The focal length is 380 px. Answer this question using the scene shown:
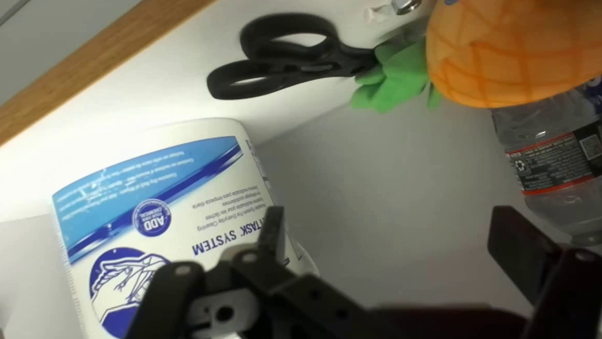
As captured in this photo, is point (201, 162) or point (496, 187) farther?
point (496, 187)

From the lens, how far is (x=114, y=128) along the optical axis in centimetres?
23.1

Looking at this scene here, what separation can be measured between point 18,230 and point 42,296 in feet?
0.213

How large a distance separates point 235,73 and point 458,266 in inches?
12.61

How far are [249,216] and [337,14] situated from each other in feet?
0.481

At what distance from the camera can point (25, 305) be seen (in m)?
0.345

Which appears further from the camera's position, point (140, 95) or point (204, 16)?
point (140, 95)

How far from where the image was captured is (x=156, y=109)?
227mm

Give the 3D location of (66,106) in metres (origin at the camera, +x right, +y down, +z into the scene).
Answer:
(-0.110, -0.030, 0.183)

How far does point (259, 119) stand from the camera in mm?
334

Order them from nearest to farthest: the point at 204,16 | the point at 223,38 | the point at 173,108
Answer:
1. the point at 204,16
2. the point at 223,38
3. the point at 173,108

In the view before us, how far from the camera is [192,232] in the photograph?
0.809 ft

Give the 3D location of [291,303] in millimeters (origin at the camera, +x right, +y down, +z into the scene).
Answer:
(-2, 31, 88)

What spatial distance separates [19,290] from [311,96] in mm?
310

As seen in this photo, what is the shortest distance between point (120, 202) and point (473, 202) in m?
0.328

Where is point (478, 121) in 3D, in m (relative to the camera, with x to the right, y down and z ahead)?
(0.181, -0.049, 0.383)

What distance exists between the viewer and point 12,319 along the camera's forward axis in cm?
33.3

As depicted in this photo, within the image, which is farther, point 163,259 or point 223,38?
point 163,259

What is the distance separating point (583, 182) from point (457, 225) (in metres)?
0.153

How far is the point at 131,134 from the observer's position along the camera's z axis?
249 mm

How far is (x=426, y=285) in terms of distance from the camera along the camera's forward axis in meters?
0.412

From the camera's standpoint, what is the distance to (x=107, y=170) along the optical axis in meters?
0.246

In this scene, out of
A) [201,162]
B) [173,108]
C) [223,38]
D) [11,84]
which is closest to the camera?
[223,38]
